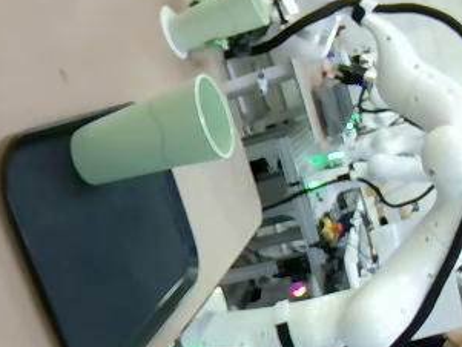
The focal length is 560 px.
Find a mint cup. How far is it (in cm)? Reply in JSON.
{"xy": [181, 128], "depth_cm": 52.5}
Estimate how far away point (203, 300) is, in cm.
82.0
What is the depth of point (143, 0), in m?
0.862
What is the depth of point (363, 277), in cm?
259.4
